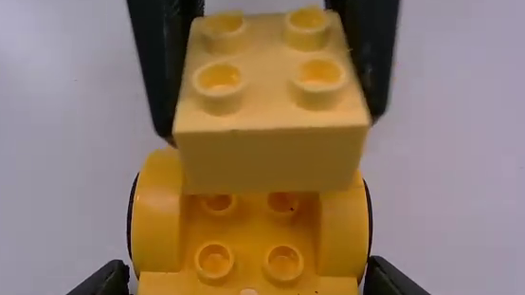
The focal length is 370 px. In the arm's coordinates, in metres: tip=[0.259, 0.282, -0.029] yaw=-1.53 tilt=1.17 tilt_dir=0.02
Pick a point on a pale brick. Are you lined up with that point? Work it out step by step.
Pale brick: at (267, 156)
Spot straight below the gripper: (247, 280)
Error right in the picture ≈ 0.001 m
Error up in the picture ≈ 0.006 m
Picture right, in the arm's axes = (cos(yaw), sin(yaw)) = (cos(-1.53), sin(-1.53)) = (0.041, -0.999)
Picture up, in the arm's axes = (-sin(yaw), cos(yaw)) = (0.999, 0.041)
Move = error right × picture right + error up × picture up = 0.001 × (0.041, -0.999) + 0.006 × (0.999, 0.041) = (0.006, -0.001) m
New position = tip + move = (0.259, 0.282) + (0.006, -0.001) = (0.265, 0.281) m
Length of the move = √(0.006² + (-0.001)²) = 0.006 m
Lined up (within 0.02 m)? 0.006 < 0.02, so yes
